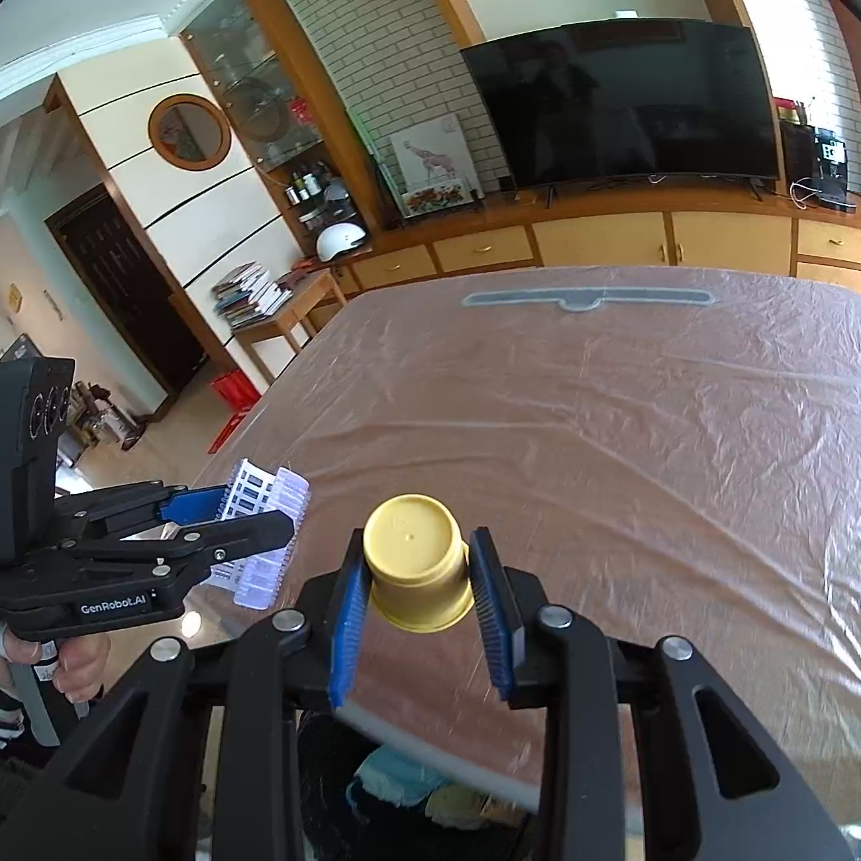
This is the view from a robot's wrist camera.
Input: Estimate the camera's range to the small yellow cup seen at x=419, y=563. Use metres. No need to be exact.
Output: Approximately 0.10 m.
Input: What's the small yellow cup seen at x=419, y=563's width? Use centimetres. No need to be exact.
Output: roughly 3 cm
